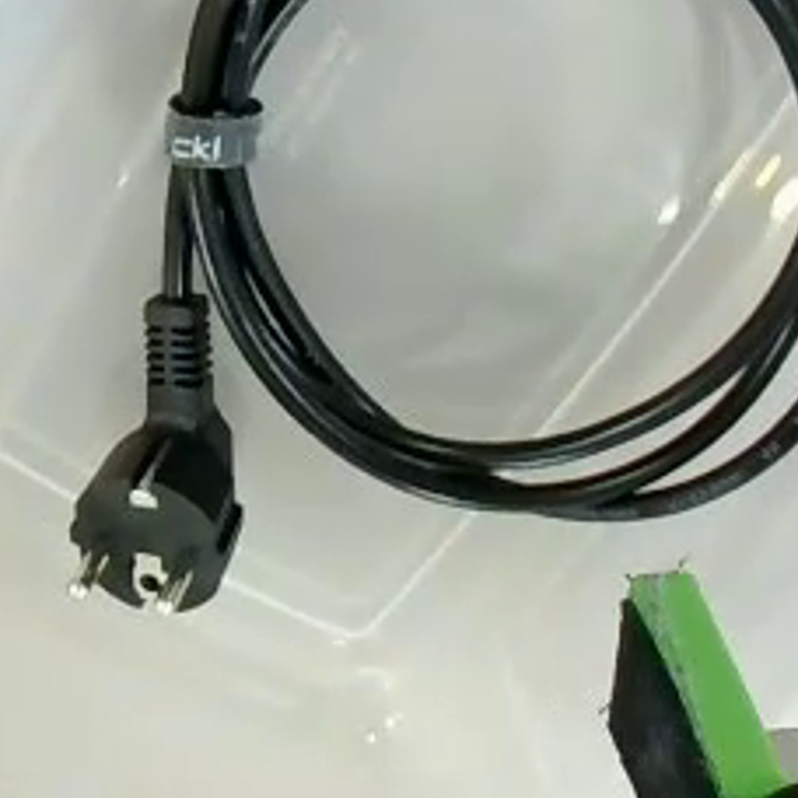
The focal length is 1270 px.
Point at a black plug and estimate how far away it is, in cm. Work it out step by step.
Location: (155, 512)
Opposite edges: (129, 602), (212, 353)
Span in the image = sqrt((212 - 129)^2 + (602 - 353)^2) = 262 px
Real span ≈ 5.8 cm
Depth = focal length * real span / span in the image = 1270 * 5.8 / 262 = 28.1 cm
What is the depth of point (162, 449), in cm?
27.3
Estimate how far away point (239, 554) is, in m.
0.319
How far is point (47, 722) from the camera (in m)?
0.297
